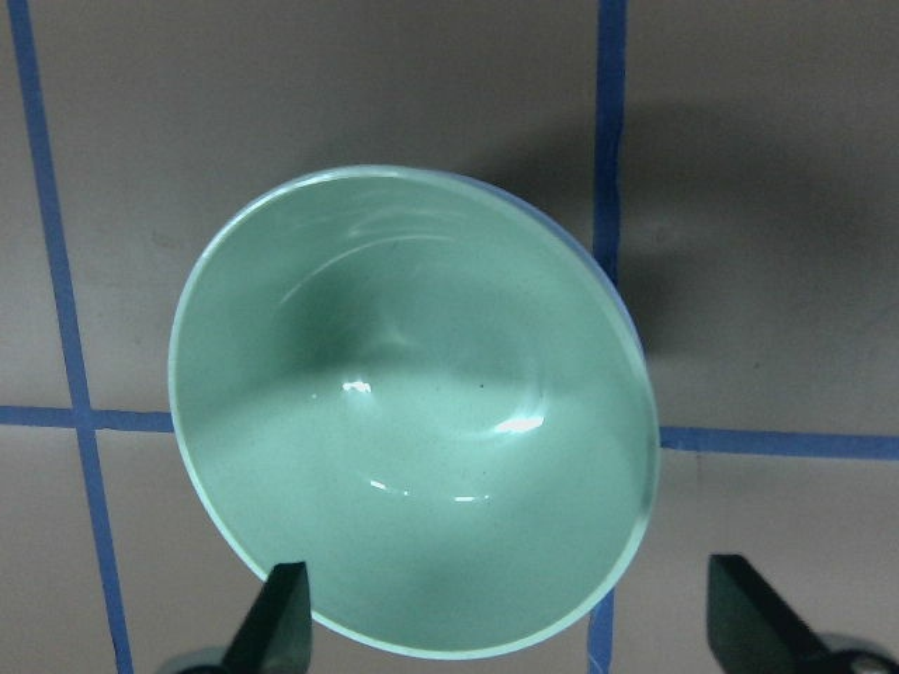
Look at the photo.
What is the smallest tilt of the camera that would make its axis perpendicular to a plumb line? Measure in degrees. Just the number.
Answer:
74
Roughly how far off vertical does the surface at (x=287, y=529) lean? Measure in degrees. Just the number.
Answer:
25
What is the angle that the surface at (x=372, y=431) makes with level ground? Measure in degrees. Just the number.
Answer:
28
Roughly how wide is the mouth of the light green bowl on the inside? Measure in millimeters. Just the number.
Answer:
146
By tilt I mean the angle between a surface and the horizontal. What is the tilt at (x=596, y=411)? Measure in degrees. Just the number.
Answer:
66
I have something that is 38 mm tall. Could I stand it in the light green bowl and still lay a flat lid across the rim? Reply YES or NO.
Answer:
YES
